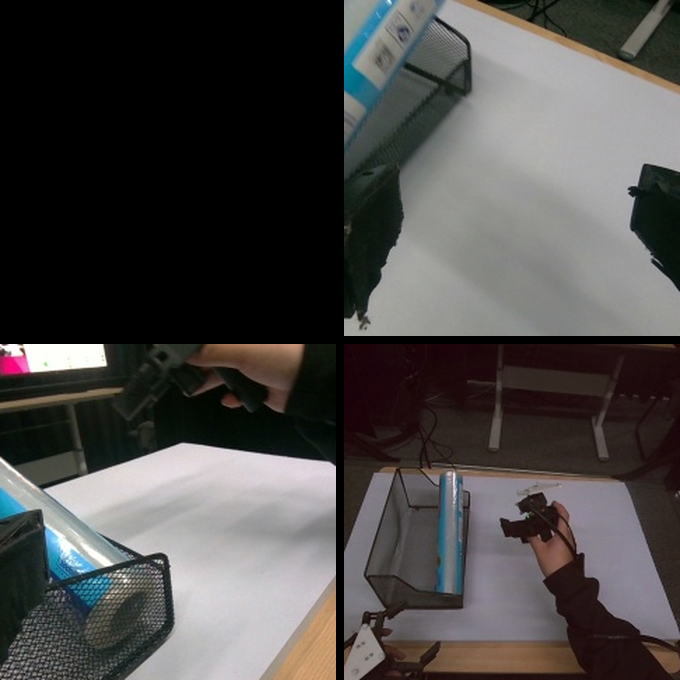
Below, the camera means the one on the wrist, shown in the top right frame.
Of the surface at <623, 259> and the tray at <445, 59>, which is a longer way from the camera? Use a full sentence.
When the surface at <623, 259> and the tray at <445, 59> are compared by camera distance, the farther is the tray at <445, 59>.
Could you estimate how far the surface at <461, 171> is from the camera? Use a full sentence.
The surface at <461, 171> sits 27.6 cm from the camera.
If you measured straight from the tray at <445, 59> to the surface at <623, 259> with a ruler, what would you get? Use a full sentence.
The estimated distance from the surface at <623, 259> to the tray at <445, 59> is 23.9 cm.
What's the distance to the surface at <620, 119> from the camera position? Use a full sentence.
Relative to the camera, the surface at <620, 119> sits at a depth of 32.6 cm.
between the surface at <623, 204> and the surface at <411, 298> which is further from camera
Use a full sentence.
Of the pair the surface at <623, 204> and the surface at <411, 298>, the one farther out is the surface at <623, 204>.
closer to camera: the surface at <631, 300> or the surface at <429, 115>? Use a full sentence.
Looking at the surface at <631, 300> and the surface at <429, 115>, what sits nearer the lens is the surface at <631, 300>.
